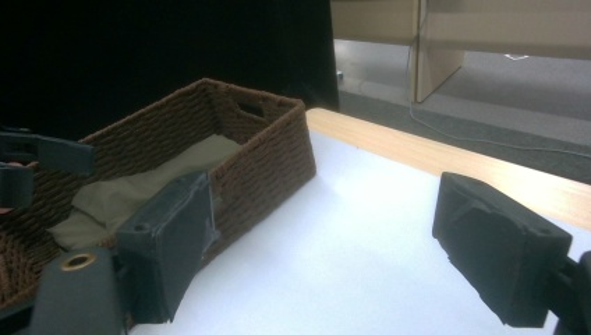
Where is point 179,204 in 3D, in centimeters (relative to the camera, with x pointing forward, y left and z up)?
(6.5, 2.5, -0.8)

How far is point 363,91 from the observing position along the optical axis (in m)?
2.034

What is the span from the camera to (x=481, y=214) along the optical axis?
0.218ft

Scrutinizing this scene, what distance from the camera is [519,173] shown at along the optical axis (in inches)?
16.11

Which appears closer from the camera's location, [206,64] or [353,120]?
[353,120]

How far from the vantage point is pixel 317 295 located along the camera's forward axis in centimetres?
32.0

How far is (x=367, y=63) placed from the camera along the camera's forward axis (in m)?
2.372

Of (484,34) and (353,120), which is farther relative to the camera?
(484,34)

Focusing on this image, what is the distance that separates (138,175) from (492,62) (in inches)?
88.58

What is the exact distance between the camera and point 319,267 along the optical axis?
1.128 feet

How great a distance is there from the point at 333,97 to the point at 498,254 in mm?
1545

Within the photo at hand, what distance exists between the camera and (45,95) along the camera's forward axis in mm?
927

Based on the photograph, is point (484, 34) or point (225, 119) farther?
point (484, 34)

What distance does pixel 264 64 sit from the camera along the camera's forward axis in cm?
149.4

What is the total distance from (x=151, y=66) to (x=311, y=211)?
3.299 ft

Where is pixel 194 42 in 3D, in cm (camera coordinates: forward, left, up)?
(120.0, 40.0, 49.6)

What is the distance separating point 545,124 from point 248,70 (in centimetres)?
143.1

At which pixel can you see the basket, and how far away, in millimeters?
[272,152], 384 millimeters
